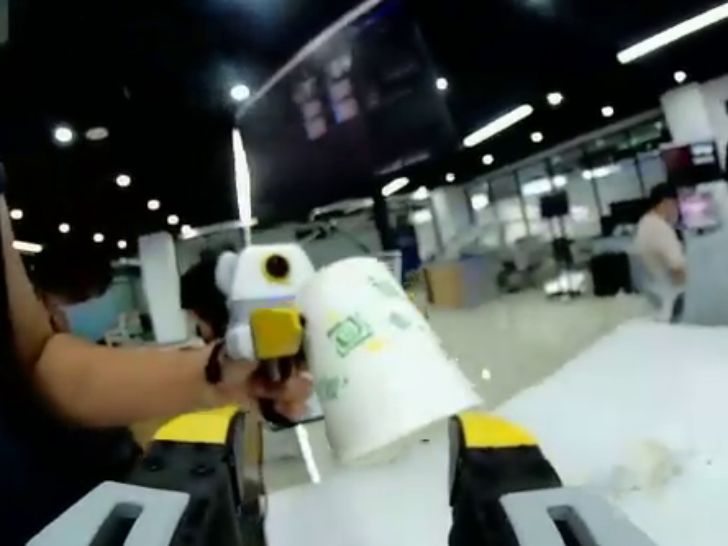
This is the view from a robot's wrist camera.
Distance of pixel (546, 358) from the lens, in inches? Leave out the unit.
112.4
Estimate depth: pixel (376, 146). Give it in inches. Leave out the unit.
22.9
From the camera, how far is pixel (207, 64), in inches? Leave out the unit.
85.0
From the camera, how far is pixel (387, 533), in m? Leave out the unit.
0.402
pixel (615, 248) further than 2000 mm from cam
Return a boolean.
True
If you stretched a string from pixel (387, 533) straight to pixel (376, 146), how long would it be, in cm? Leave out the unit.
62.8
